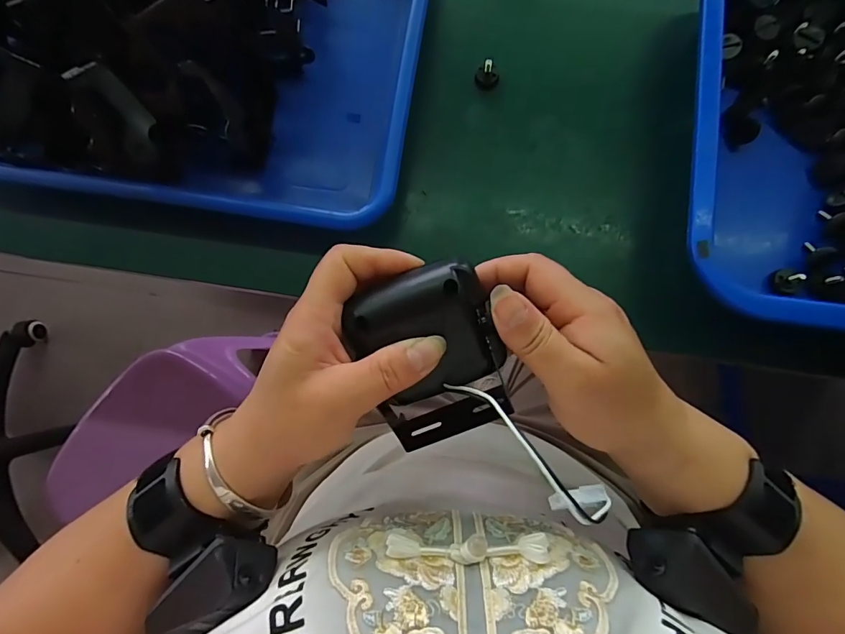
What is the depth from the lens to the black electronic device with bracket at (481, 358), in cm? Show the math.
Opposite edges: (428, 264), (581, 524)
Physical size across the line of sight ≈ 14.6 cm
Size in pixels = √((581 − 428)² + (524 − 264)²) = 302 px
Focal length ≈ 440 px
Depth = focal length × physical size ÷ size in pixels = 440 × 14.6 ÷ 302 = 21.3 cm
